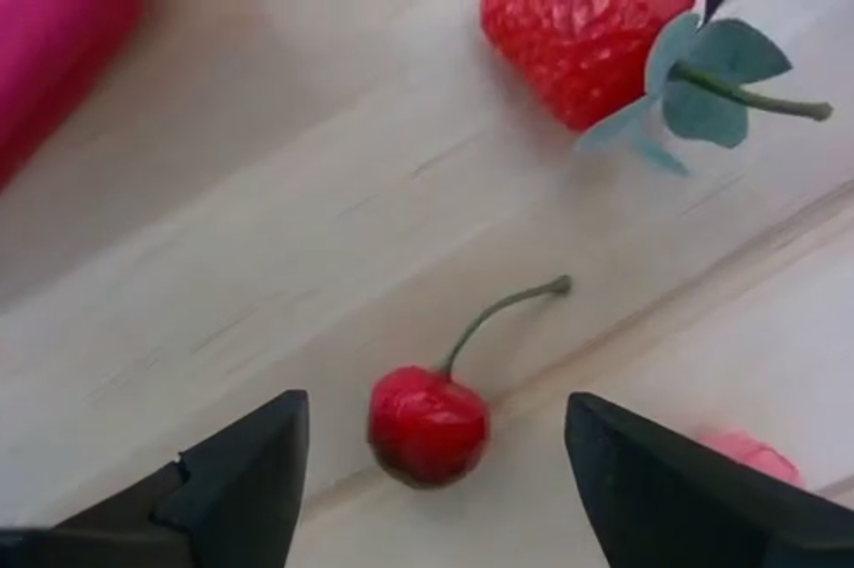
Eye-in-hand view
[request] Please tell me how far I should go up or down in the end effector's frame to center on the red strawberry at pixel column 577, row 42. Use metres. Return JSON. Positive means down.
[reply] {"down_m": -0.067}
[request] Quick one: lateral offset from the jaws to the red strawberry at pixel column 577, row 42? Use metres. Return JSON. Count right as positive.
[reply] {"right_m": 0.020}
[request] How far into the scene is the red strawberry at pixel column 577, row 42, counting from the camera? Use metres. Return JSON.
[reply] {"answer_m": 0.088}
